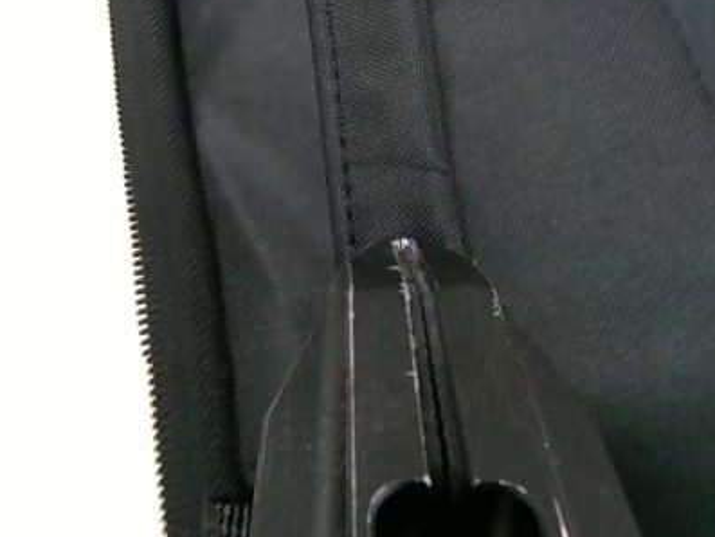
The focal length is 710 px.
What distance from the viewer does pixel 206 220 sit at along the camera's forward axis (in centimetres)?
10.9

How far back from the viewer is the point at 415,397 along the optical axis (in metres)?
0.066

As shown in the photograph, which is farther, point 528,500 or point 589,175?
point 589,175

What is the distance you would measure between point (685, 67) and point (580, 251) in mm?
34

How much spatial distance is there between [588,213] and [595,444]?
44 mm

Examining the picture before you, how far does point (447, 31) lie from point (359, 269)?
2.01 inches

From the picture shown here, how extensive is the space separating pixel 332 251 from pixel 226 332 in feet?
0.065

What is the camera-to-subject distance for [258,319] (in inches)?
4.08

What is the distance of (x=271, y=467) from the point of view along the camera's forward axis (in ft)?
0.207

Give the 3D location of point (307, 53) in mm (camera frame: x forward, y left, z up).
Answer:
(110, 8, 34)

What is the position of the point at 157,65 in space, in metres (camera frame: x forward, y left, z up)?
(0.113, 0.033, 0.033)

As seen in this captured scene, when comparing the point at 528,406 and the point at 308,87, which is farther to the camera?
the point at 308,87

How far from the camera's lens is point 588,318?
3.79 inches

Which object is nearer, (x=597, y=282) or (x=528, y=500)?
(x=528, y=500)

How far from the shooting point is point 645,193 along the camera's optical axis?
10.0cm

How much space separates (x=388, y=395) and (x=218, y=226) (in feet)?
0.175

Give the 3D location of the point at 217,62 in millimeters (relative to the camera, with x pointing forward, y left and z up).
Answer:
(116, 24, 35)

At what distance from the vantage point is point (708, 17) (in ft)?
0.347

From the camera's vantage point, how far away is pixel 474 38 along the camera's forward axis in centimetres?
11.0

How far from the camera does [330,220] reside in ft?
0.337

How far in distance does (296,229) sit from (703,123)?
0.202 feet
